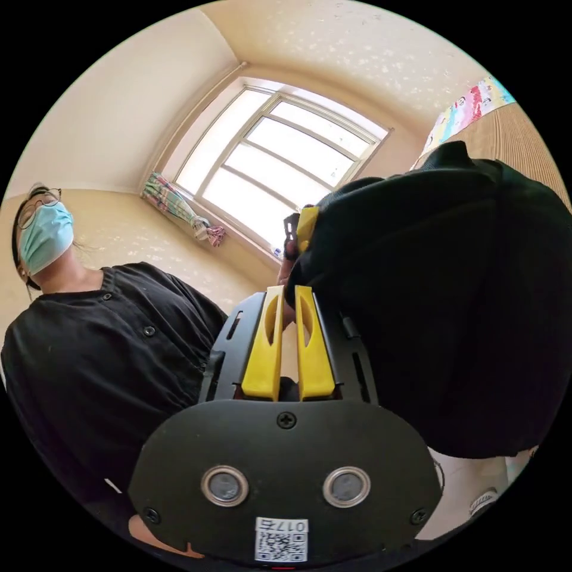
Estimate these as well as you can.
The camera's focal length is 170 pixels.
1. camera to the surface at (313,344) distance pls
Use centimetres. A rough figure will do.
8 cm
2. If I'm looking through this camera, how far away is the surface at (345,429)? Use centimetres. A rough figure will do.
4 cm
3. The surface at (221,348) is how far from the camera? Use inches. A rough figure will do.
3 in
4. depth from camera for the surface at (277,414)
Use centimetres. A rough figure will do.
4 cm
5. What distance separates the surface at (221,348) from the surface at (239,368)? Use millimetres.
15 mm
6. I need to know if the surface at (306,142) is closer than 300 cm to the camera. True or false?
True
